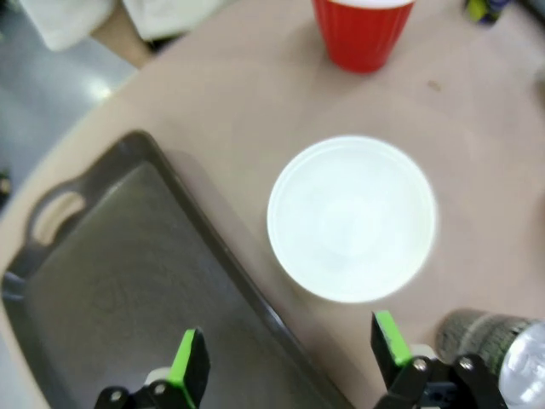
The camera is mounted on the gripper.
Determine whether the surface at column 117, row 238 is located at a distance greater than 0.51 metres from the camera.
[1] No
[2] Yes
1
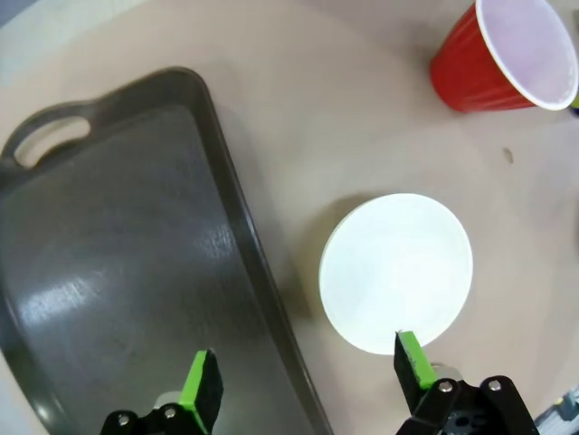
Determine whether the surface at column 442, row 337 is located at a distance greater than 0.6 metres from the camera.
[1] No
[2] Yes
1
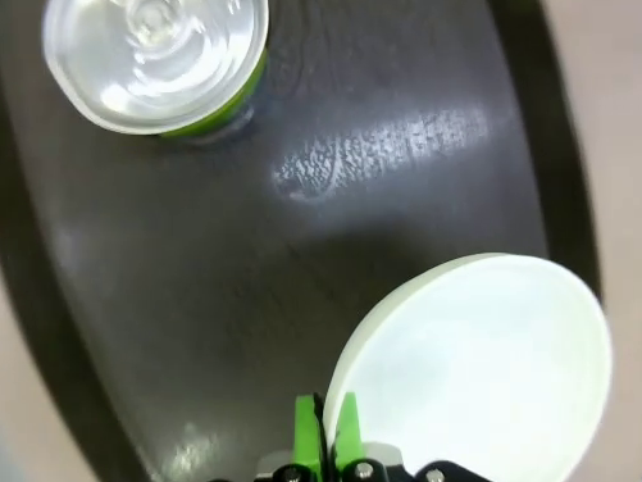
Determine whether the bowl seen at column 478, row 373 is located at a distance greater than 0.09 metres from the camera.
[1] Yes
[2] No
1
